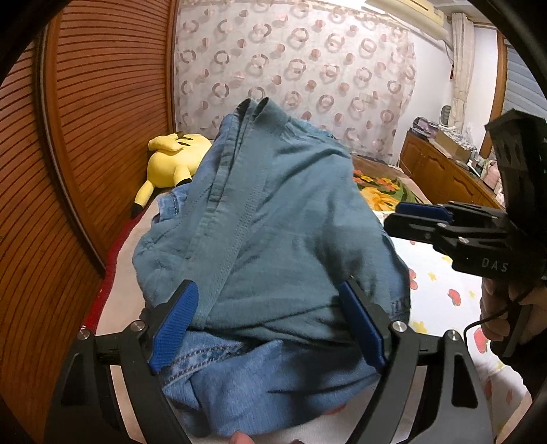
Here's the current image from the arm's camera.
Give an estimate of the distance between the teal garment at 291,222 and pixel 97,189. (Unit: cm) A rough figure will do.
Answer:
About 62 cm.
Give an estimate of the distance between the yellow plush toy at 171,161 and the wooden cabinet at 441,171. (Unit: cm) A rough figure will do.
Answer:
About 195 cm.
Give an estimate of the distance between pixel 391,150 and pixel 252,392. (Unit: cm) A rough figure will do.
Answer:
About 235 cm.
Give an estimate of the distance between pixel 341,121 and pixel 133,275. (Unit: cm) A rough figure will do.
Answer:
About 199 cm.
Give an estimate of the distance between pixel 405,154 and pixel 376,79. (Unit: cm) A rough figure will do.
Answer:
About 86 cm.
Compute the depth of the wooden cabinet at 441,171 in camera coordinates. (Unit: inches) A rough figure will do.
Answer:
About 51 in.
